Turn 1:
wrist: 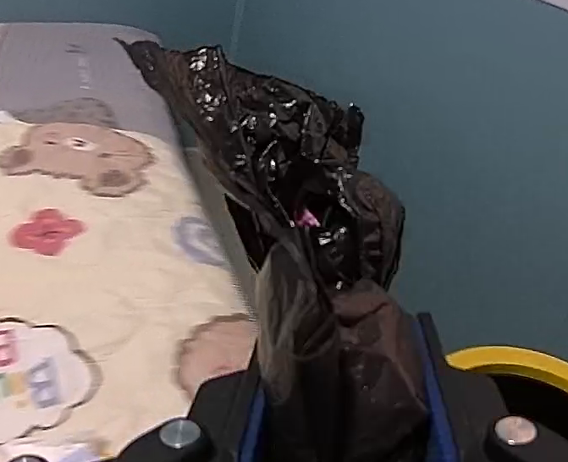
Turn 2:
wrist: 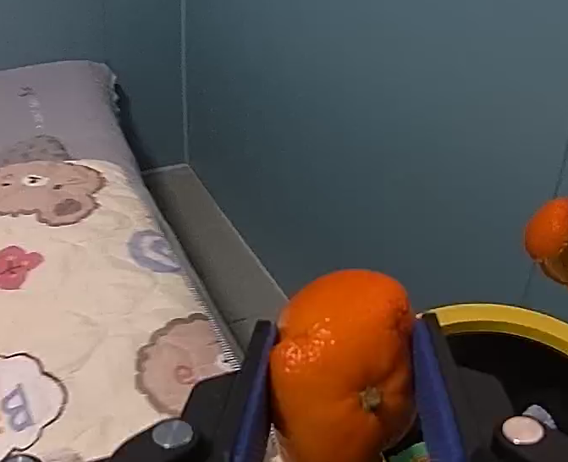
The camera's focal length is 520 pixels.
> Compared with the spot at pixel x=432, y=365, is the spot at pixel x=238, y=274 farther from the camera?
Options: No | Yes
Yes
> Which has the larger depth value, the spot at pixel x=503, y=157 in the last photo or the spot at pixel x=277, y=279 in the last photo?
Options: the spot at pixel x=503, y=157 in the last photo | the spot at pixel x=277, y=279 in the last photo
the spot at pixel x=277, y=279 in the last photo
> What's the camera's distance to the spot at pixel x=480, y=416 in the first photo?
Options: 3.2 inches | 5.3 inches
3.2 inches
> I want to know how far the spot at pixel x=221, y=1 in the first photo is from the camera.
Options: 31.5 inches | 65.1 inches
65.1 inches
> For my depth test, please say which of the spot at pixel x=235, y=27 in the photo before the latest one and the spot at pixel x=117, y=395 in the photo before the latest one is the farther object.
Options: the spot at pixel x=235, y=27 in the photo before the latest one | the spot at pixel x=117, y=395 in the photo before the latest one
the spot at pixel x=235, y=27 in the photo before the latest one
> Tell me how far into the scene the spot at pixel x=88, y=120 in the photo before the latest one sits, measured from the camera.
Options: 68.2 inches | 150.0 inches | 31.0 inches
31.0 inches
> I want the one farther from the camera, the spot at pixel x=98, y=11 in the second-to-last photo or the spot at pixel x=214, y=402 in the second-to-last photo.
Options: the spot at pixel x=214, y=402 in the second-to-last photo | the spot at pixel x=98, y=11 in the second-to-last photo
the spot at pixel x=98, y=11 in the second-to-last photo
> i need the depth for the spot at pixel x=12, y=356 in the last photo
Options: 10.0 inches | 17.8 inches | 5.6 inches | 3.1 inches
17.8 inches
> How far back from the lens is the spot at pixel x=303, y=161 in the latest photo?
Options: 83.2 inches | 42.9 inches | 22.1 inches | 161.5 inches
42.9 inches
